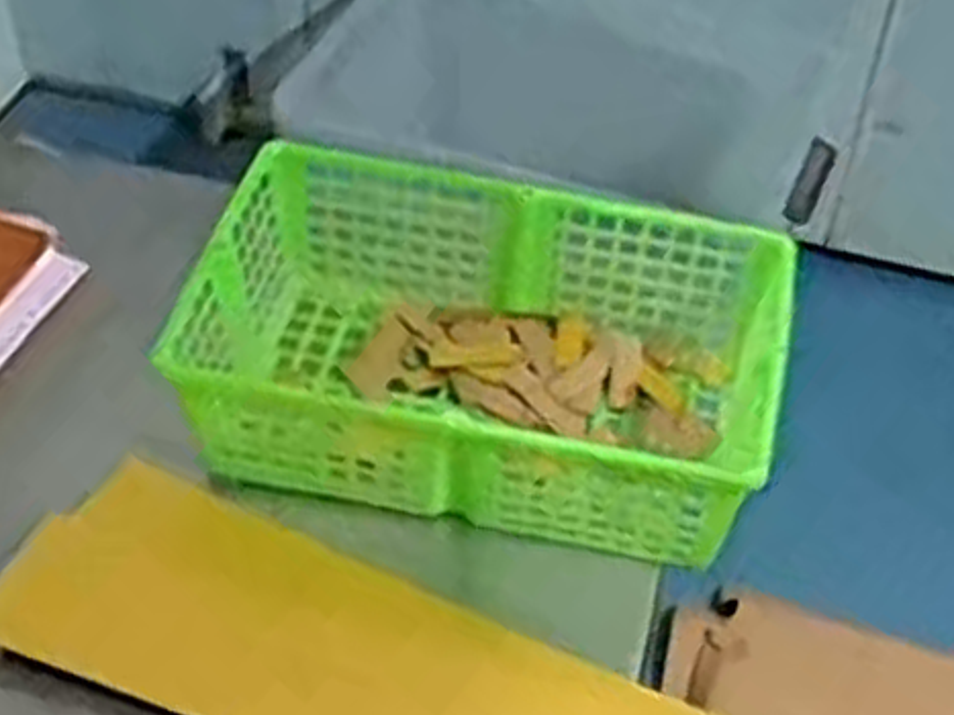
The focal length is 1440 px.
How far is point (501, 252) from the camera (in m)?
0.821
